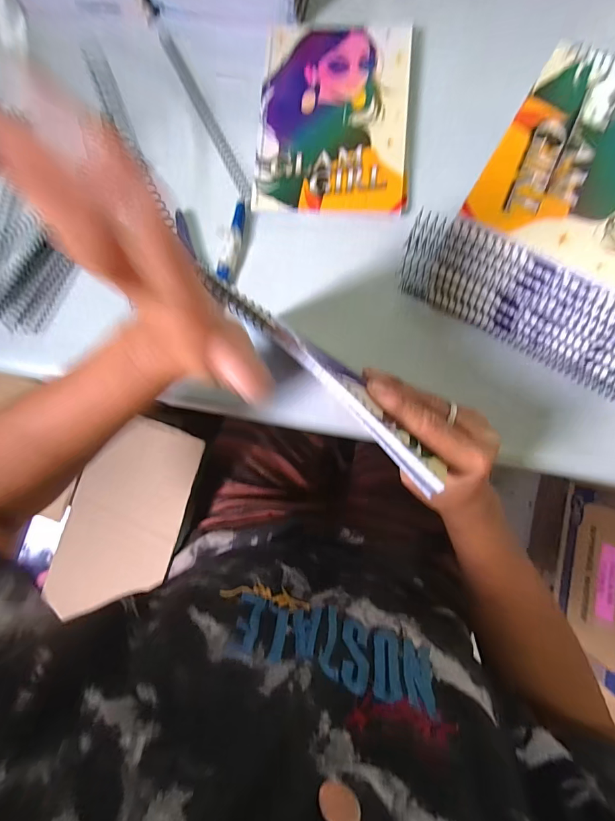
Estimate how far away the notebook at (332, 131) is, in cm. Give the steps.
Endpoints: (332, 26), (332, 213)
Real size ≈ 18.5 cm
Apparent size = 213 − 26 = 187 px
Focal length ≈ 380 px
Distance = focal length × real size ÷ apparent size = 380 × 18.5 ÷ 187 = 37.6 cm
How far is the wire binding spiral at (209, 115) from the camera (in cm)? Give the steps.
Endpoints: (159, 25), (249, 199)
Real size ≈ 20.4 cm
Apparent size = √((249 − 159)² + (199 − 25)²) = 196 px
Distance = focal length × real size ÷ apparent size = 380 × 20.4 ÷ 196 = 39.6 cm
